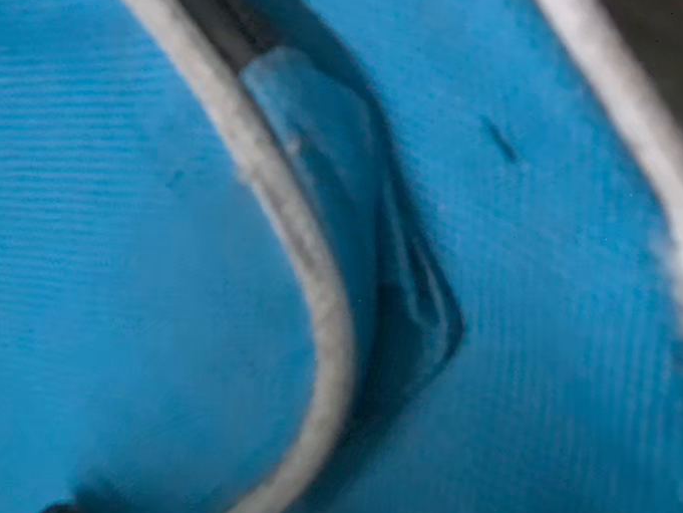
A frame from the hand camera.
Give me the depth of the spot at [253, 206].
The spot at [253, 206] sits about 8.1 centimeters away.
Give me the depth of the spot at [201, 1].
The spot at [201, 1] sits about 7.5 centimeters away.
Give me the depth of the spot at [516, 96].
The spot at [516, 96] sits about 6.8 centimeters away.
